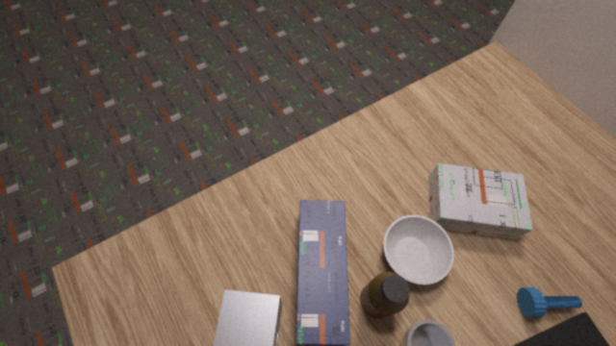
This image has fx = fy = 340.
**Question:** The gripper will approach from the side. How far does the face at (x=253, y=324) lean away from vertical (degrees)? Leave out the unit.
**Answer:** 90

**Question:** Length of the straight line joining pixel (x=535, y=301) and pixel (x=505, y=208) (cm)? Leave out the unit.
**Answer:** 13

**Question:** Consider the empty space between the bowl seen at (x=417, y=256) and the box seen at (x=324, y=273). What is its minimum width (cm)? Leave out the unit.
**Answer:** 5

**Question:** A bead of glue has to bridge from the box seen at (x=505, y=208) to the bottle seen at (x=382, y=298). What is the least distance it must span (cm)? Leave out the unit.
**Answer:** 12

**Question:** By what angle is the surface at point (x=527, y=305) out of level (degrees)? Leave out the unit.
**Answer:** 90

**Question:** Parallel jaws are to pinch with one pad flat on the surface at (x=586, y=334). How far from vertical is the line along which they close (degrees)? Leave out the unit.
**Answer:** 0

